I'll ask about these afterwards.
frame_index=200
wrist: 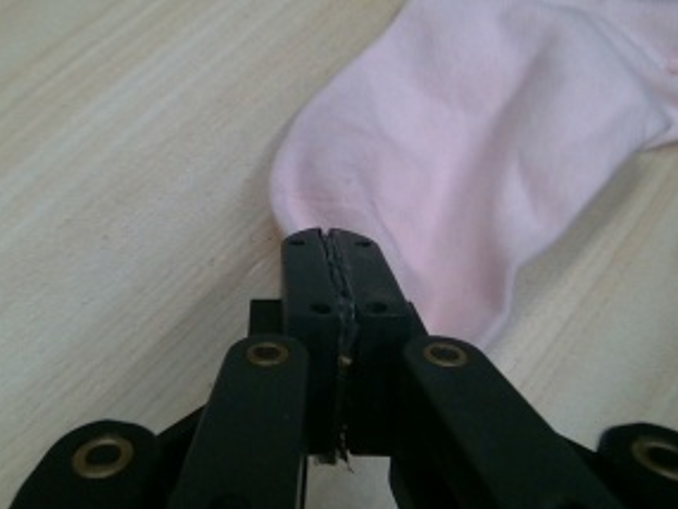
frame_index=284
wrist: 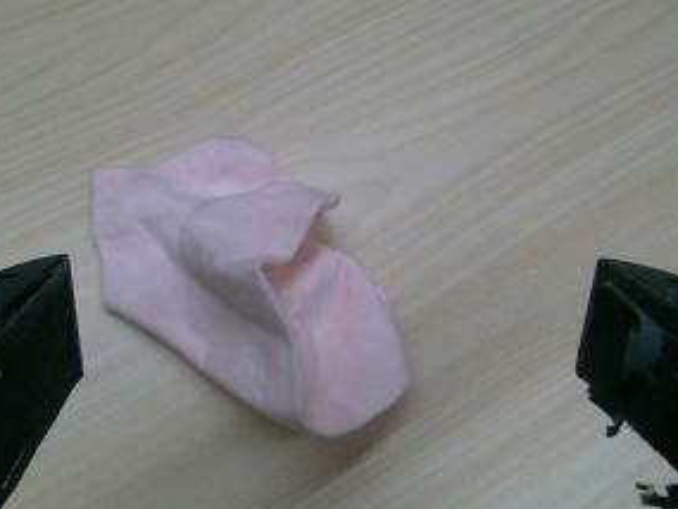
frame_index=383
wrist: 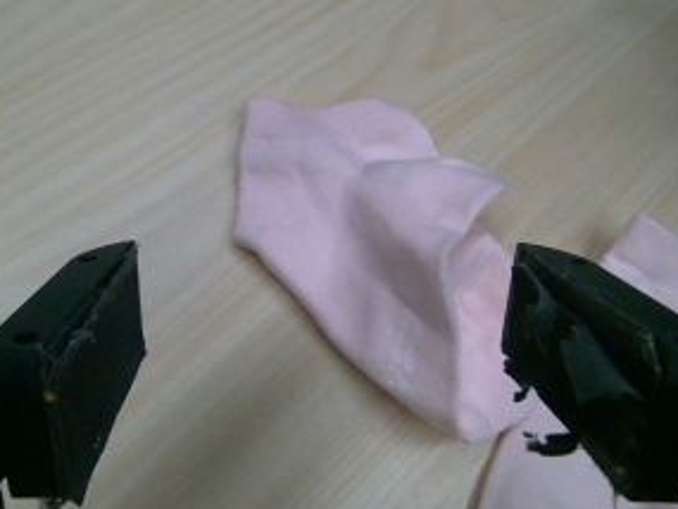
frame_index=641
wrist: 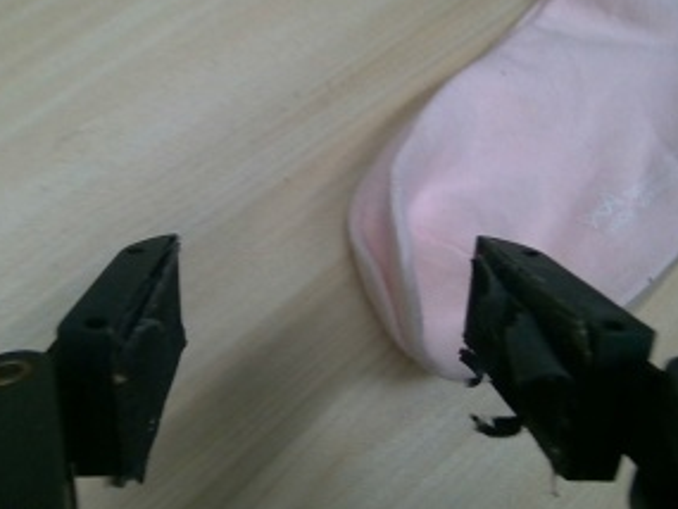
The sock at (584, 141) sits 0.17 metres from the camera.
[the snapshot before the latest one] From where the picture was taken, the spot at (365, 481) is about 0.16 metres away.
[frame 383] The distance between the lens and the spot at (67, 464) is 0.07 metres.
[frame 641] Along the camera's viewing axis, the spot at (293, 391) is 0.13 metres out.
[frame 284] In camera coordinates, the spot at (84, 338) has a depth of 0.18 metres.
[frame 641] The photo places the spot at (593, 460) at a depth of 0.07 metres.
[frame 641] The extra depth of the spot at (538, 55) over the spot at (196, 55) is 0.03 metres.
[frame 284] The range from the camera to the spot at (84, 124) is 0.22 metres.
